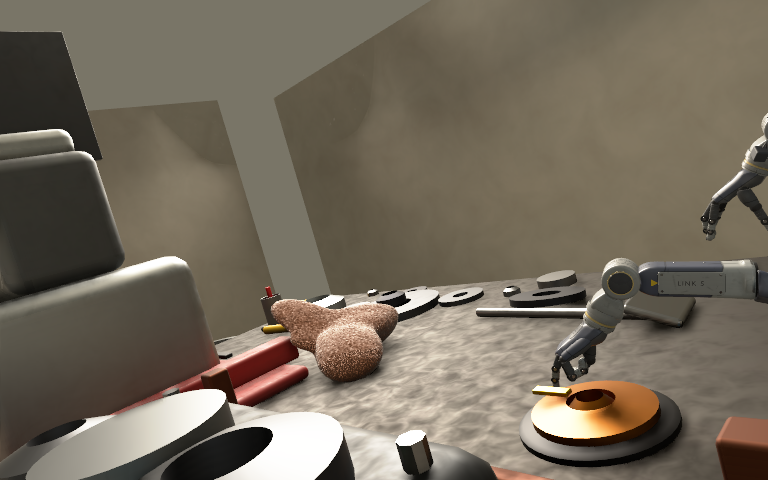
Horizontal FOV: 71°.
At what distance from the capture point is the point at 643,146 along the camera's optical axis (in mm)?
3202

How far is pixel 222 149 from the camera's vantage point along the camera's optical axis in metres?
5.024

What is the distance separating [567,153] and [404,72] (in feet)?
4.966

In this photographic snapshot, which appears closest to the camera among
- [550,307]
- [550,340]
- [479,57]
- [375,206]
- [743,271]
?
[743,271]

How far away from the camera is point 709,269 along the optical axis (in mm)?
902

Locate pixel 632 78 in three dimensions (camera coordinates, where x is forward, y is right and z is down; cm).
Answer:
(315.0, 145.7, -94.7)

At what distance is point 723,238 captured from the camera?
3031 mm

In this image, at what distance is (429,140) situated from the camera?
431.3 centimetres

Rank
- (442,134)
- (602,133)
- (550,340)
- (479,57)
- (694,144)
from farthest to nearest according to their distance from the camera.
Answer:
(442,134) → (479,57) → (602,133) → (694,144) → (550,340)

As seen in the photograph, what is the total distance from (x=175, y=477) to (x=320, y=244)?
16.666 ft

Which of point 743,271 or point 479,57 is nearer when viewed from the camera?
point 743,271

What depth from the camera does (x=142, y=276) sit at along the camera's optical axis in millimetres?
1688

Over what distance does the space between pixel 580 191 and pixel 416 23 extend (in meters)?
1.792

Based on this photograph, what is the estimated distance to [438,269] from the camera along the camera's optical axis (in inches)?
181.02

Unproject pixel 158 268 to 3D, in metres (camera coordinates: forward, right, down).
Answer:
(1.729, -0.726, 0.092)

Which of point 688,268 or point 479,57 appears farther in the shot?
point 479,57

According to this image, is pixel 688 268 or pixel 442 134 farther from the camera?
pixel 442 134

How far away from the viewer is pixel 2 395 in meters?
1.405

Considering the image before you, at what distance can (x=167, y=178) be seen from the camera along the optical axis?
15.215 feet

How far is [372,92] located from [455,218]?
51.76 inches

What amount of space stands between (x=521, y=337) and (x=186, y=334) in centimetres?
106.6

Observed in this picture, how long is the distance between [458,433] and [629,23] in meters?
2.848

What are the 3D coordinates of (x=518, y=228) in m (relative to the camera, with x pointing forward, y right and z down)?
(3.945, 0.987, -0.084)
